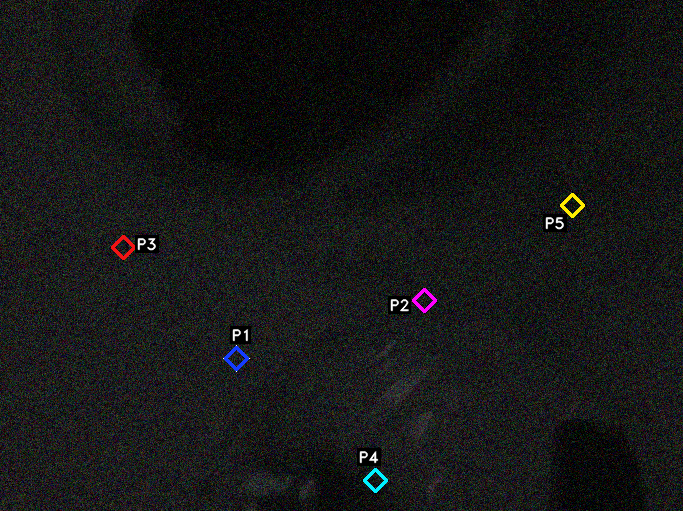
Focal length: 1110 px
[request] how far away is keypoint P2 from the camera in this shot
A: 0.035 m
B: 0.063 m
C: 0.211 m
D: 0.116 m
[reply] C
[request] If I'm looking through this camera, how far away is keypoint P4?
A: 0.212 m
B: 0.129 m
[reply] A
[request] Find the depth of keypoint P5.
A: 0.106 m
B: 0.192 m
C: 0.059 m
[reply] B
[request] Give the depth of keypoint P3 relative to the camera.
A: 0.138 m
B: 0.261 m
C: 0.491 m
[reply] B
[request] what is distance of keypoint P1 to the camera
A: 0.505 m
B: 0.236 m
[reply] B
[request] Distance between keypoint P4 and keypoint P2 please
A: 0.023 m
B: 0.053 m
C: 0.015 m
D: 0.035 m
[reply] D
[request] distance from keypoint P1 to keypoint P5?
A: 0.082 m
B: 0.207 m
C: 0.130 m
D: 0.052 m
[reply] A
